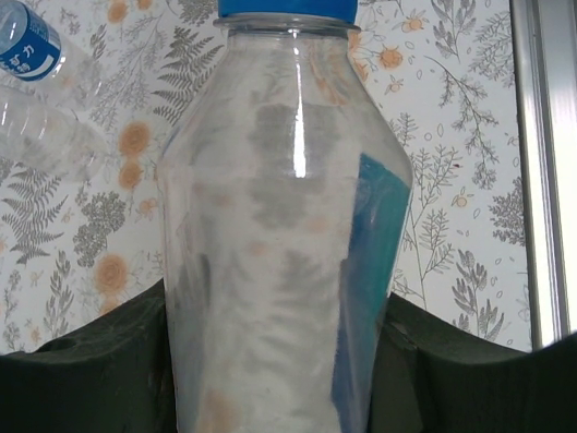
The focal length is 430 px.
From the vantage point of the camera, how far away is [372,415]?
0.091 meters

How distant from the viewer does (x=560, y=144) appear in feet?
1.108

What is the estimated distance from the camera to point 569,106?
34.1 centimetres

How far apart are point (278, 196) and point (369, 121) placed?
2.6cm

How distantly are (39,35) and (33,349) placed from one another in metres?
0.322

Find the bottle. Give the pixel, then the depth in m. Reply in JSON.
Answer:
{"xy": [275, 277], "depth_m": 0.080}

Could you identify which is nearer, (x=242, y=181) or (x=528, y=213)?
(x=242, y=181)

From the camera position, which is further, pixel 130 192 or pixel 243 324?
pixel 130 192

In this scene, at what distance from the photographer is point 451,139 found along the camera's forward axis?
362mm

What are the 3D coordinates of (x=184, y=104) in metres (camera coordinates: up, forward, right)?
(0.120, 0.450, -0.111)

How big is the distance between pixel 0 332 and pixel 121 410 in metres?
0.505

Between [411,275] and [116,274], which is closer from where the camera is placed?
[411,275]

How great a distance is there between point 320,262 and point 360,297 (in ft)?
0.043

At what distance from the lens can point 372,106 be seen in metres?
0.092

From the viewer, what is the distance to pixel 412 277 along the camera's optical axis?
0.349 meters

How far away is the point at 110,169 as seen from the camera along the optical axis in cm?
46.1

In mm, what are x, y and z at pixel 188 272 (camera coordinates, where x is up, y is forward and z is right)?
(-11, 85, -20)

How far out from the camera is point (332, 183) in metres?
0.078
